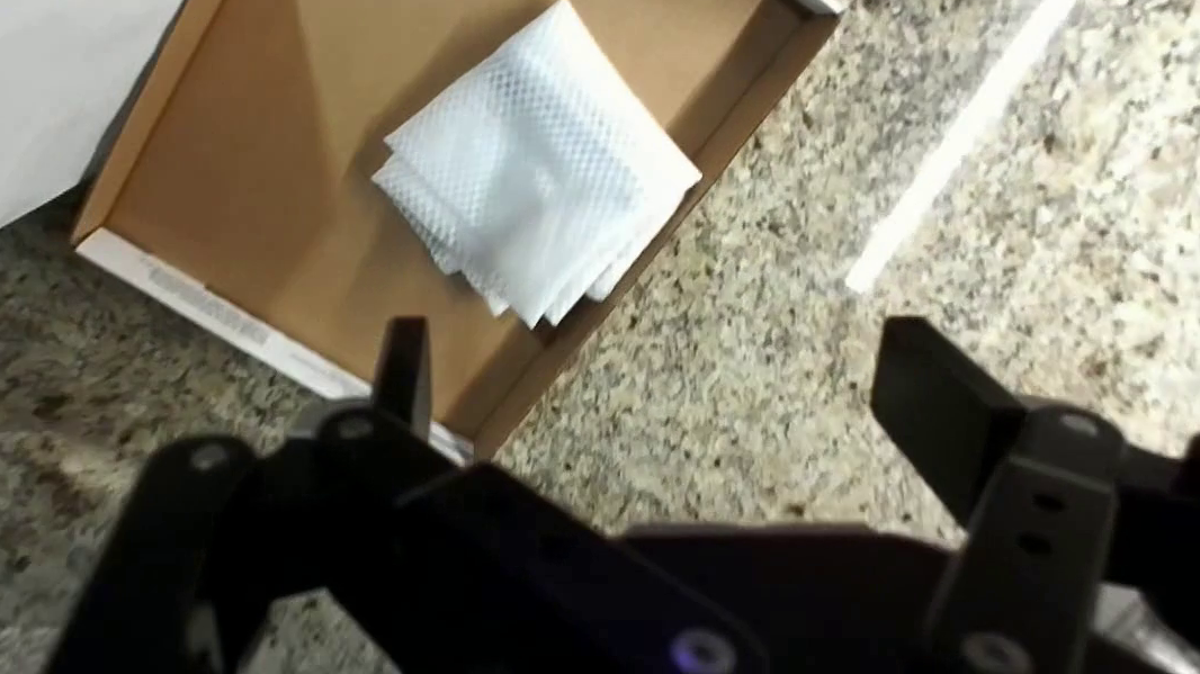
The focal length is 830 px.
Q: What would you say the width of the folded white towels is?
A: Around 174mm
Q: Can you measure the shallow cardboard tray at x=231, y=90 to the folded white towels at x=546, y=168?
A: Around 213mm
